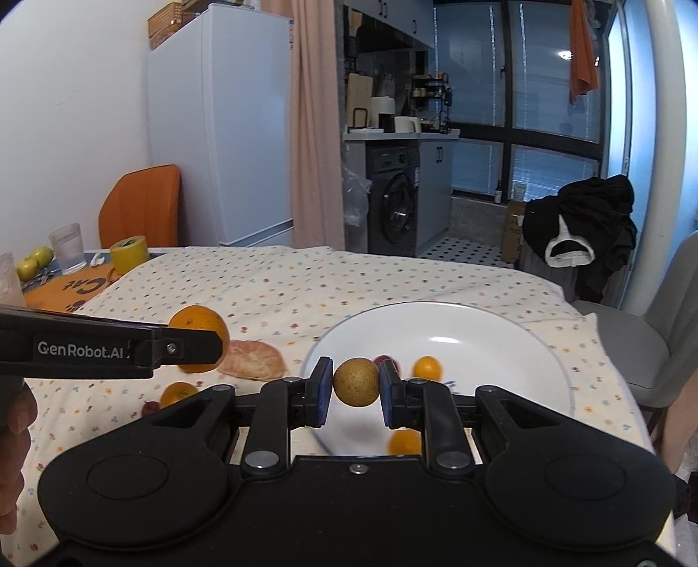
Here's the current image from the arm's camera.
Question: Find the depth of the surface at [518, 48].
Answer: About 1811 mm.

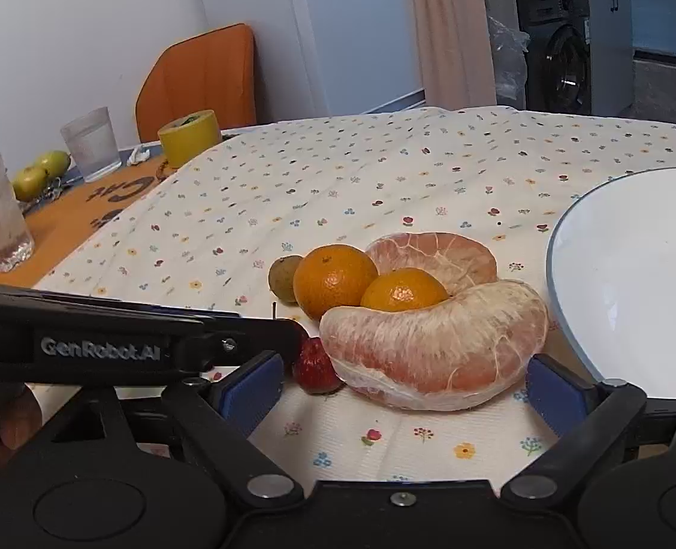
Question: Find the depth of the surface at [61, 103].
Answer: About 1036 mm.

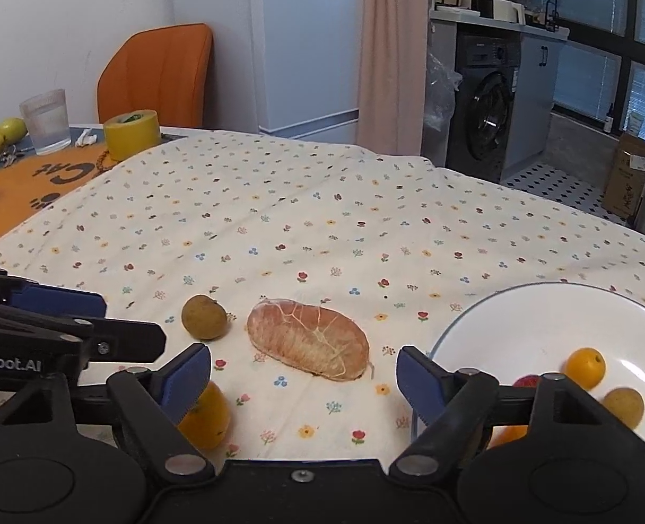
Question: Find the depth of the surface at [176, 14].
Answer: About 1043 mm.

